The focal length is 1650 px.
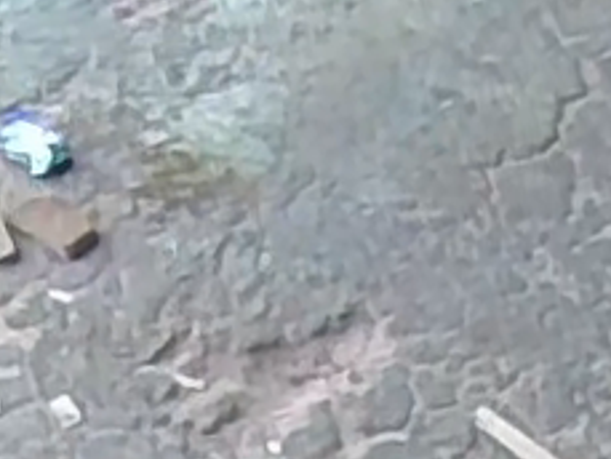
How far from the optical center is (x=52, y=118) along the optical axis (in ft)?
6.44

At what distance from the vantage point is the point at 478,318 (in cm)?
173.9

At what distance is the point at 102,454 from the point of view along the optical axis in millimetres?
1626

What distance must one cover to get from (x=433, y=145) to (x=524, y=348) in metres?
0.34

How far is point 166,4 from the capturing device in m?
2.12

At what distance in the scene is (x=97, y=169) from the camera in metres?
1.92

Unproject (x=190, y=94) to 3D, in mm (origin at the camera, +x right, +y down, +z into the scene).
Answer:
(-138, -162, 2005)

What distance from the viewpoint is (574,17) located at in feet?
6.92

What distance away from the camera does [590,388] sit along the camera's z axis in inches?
65.45

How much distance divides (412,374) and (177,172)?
0.41 meters

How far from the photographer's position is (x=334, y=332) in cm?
174.3

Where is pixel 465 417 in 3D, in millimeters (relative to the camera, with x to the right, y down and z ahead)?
(160, 188, 1637)

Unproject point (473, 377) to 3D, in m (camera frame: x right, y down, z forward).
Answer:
(0.172, 0.151, 1.673)

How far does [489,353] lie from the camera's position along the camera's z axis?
5.572ft

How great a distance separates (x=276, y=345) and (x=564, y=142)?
44.5cm
